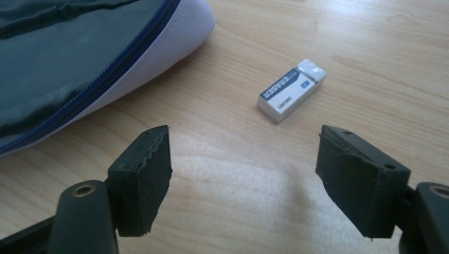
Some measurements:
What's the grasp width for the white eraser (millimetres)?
That'd be about 18 millimeters.
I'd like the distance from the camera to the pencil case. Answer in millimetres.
157 millimeters, roughly.
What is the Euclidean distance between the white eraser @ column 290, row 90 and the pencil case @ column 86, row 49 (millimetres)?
Roughly 139 millimeters in a straight line.
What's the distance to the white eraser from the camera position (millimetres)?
I'd say 133 millimeters.
